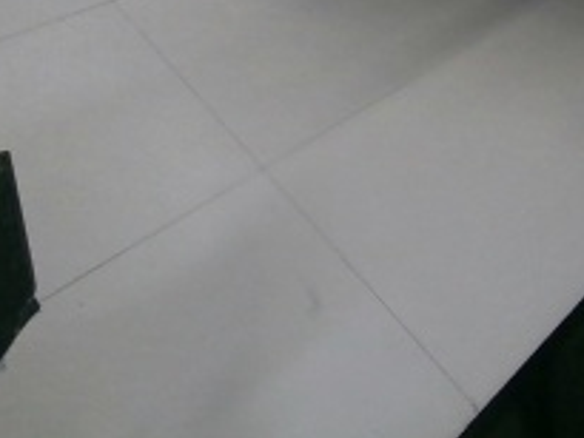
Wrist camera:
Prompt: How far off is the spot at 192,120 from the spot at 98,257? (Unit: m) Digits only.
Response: 0.063

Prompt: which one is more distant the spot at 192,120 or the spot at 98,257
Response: spot at 192,120

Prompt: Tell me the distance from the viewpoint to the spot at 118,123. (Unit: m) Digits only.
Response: 0.214

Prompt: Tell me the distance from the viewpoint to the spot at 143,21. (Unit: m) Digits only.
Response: 0.241

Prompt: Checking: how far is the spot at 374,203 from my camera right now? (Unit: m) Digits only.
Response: 0.226

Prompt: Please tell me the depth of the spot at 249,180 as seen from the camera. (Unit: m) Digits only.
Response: 0.216

